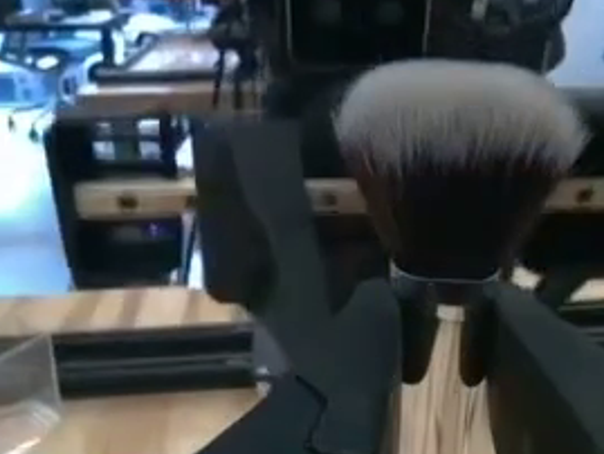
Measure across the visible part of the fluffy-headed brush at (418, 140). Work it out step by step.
True size ≈ 2.9 cm
Endpoints: (346, 95), (538, 216)
Apparent size = √((538 − 346)² + (216 − 95)²) = 227 px
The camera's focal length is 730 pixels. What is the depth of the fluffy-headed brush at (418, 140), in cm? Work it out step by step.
Depth = focal length × true size ÷ apparent size = 730 × 2.9 ÷ 227 = 9.3 cm
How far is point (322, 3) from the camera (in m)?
0.215
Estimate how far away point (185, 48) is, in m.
2.211
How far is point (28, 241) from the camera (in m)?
2.991
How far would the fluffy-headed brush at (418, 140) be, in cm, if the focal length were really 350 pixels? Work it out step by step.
Depth = focal length × true size ÷ apparent size = 350 × 2.9 ÷ 227 = 4.5 cm
